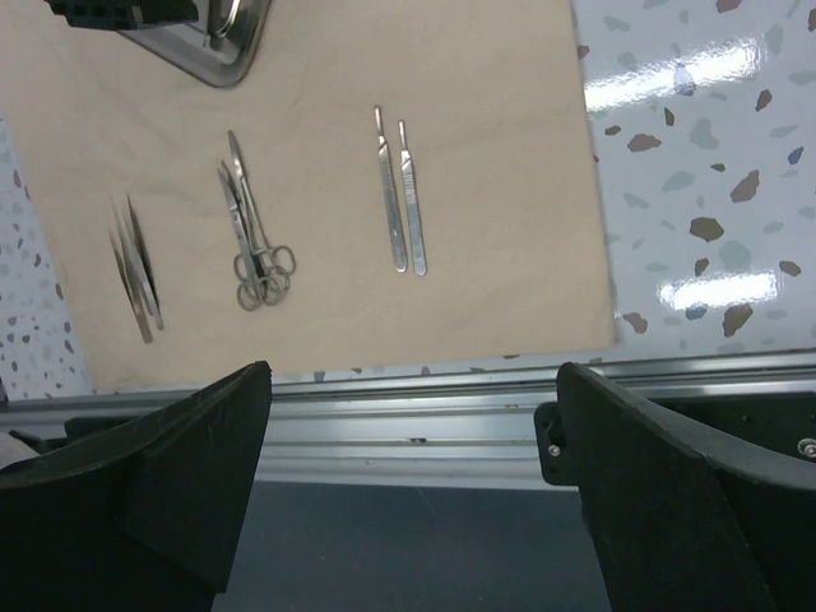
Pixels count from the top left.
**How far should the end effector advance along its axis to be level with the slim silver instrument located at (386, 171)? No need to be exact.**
Still 27 centimeters.

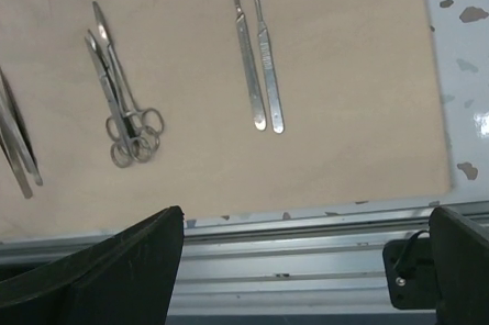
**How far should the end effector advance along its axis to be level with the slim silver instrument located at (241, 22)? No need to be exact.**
Still 26 centimeters.

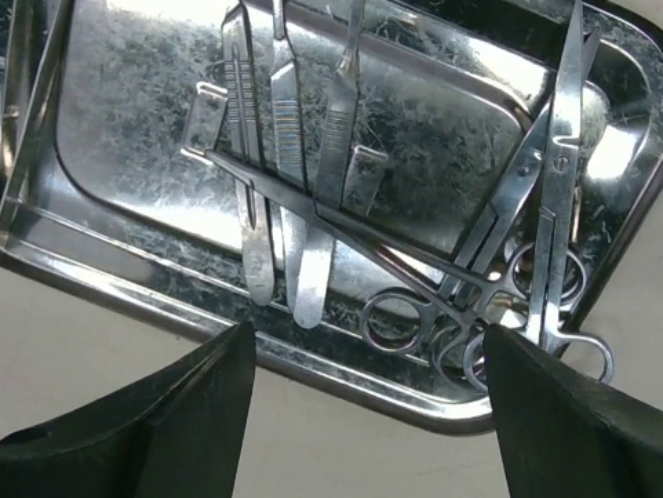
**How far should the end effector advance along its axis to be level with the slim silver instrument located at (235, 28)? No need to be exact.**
Still 9 centimeters.

